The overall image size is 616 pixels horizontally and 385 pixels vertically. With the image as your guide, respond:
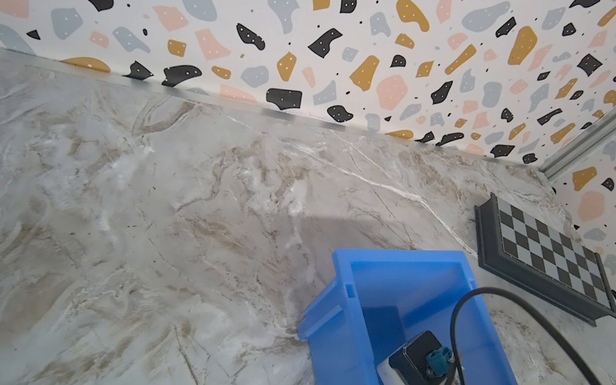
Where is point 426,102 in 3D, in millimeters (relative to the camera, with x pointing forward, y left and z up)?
(610, -206, 141)

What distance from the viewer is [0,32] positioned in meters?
0.417

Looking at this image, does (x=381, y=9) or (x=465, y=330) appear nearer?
(x=465, y=330)

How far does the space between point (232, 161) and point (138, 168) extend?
0.107 m

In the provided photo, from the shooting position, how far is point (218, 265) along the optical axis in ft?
1.161

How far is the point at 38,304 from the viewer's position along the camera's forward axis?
276 mm

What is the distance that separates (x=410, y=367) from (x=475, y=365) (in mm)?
124

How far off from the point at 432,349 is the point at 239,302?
0.194m

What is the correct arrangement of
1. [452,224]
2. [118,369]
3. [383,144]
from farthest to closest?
[383,144]
[452,224]
[118,369]

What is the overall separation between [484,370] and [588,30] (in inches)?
21.45

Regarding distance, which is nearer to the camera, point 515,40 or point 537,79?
point 515,40

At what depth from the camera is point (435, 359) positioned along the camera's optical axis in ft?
0.712

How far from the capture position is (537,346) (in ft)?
1.512

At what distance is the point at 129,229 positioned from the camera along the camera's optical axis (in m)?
0.341

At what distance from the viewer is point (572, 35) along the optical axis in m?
0.560

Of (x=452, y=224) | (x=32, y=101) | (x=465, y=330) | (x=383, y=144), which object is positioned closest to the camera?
(x=465, y=330)

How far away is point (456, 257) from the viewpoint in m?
0.332

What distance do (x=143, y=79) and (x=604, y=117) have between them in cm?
86.7

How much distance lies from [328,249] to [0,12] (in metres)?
0.433

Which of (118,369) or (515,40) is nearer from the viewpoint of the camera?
(118,369)

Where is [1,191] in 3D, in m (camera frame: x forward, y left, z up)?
(0.318, 0.278, -0.001)

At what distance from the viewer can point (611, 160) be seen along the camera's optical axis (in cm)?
71.5

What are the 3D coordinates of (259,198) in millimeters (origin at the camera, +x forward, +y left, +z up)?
(424, 60, -10)
